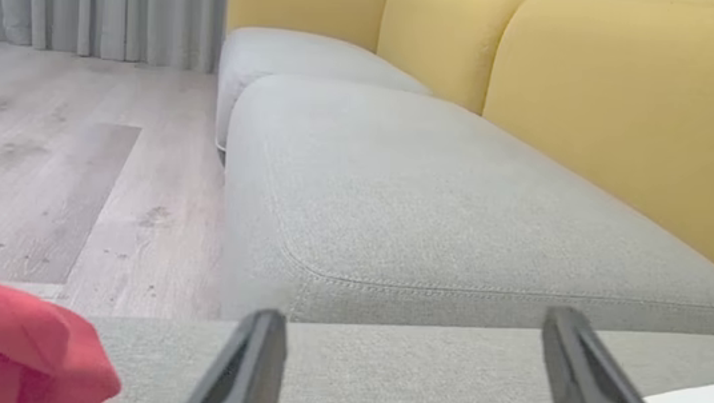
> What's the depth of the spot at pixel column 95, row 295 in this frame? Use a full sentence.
Measured from the camera, the spot at pixel column 95, row 295 is 112.8 cm away.
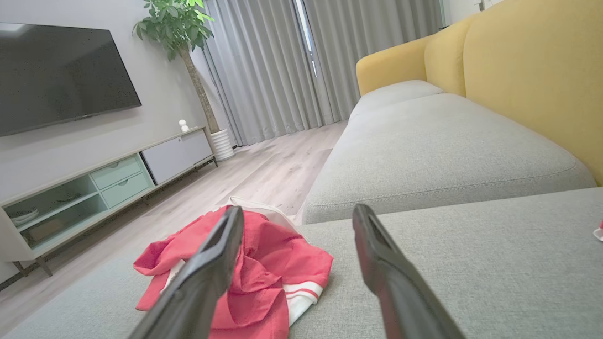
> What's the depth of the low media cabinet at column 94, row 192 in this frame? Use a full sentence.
Measured from the camera, the low media cabinet at column 94, row 192 is 184.6 cm away.
